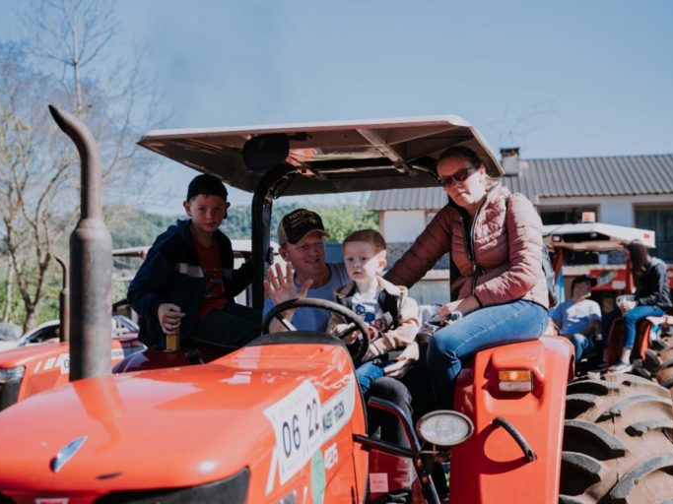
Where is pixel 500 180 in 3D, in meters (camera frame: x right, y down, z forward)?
(0.88, -0.38, 4.20)

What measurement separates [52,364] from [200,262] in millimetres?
3704

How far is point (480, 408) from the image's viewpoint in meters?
3.10

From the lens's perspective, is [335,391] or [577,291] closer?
[335,391]

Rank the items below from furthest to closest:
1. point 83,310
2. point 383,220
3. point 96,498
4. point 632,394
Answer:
point 383,220, point 632,394, point 83,310, point 96,498

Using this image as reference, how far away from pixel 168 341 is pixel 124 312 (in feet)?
36.6

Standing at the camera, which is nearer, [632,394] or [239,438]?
[239,438]

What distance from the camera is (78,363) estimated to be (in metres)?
2.47

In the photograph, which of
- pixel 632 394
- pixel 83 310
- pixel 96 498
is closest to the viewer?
pixel 96 498

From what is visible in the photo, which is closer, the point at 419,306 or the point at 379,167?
the point at 419,306

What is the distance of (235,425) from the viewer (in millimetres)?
1921

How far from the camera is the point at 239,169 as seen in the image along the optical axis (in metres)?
4.46

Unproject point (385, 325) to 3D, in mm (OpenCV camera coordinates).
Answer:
(211, 315, 3351)

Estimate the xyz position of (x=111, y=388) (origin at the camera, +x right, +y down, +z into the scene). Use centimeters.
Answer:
(-66, 40, 229)

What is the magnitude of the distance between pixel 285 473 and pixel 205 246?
96.0 inches

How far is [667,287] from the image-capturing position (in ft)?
27.2

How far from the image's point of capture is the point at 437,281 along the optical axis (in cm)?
696

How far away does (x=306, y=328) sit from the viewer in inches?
139

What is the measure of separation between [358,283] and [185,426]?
5.61ft

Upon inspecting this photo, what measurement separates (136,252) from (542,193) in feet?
89.4

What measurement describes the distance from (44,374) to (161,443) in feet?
19.6

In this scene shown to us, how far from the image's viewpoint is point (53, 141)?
1937cm

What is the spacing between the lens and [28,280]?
923 inches
